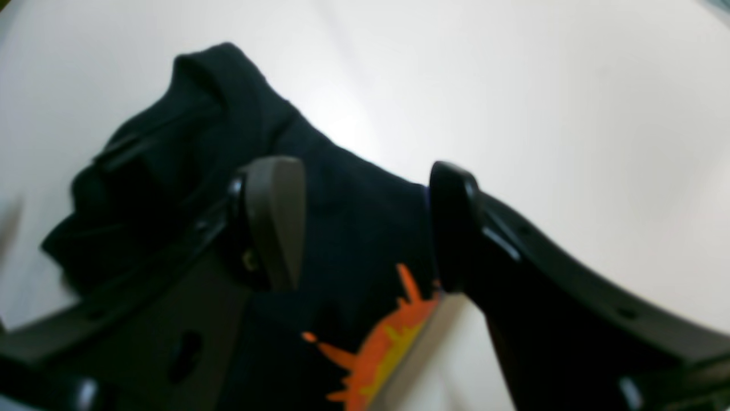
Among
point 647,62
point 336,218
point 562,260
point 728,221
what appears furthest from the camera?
point 647,62

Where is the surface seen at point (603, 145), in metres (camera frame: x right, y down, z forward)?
(0.190, -0.048, 0.248)

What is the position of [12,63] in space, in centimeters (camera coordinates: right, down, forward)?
(-33.6, -13.5, 28.9)

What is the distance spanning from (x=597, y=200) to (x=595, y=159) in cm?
3.5

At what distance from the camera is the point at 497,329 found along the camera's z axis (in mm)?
79

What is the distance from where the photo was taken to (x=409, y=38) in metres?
0.291

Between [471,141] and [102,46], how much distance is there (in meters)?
0.354

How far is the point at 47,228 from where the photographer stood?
9.01 inches

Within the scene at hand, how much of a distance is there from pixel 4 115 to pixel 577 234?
0.482 meters

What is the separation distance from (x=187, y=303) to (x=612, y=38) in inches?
15.39

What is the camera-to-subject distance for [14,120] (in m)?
0.266

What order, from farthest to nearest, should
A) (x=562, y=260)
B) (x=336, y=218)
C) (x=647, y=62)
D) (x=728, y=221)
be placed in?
(x=647, y=62)
(x=728, y=221)
(x=336, y=218)
(x=562, y=260)

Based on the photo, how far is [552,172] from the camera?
24.0 centimetres

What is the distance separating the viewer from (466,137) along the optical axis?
0.252 metres

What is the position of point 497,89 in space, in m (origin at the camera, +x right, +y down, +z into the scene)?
(0.113, -0.100, 0.268)

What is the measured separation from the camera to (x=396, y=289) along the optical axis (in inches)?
6.07

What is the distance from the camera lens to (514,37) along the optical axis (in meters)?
0.290

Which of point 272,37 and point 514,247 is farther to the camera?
point 272,37

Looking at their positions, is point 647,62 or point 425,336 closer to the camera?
point 425,336

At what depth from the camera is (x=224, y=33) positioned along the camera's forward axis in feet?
0.976

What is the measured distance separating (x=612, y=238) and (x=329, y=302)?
0.677ft

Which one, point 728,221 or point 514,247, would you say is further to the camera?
point 728,221

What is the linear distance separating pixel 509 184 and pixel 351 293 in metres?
0.155
